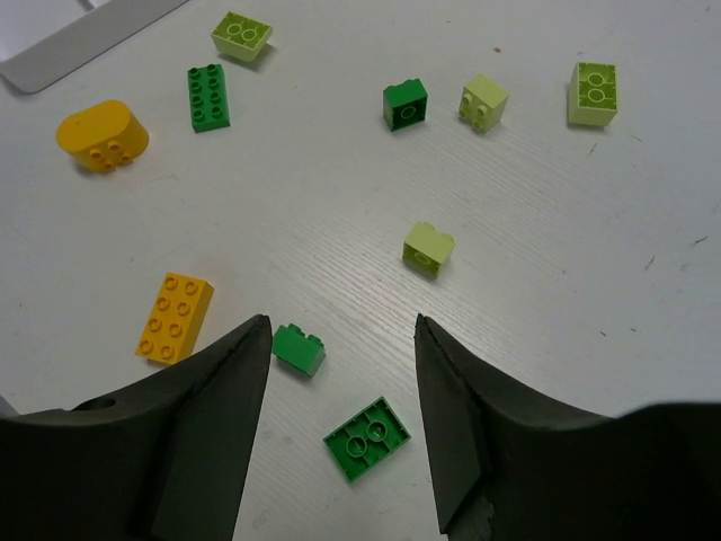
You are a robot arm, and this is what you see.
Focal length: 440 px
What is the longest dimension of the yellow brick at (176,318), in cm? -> 6.3 cm.
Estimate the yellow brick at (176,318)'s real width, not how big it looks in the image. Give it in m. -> 0.036 m.
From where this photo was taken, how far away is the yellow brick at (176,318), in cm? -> 31.6 cm.
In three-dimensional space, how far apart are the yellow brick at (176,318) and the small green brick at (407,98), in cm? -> 24.4 cm.
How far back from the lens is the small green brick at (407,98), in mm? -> 352 mm.
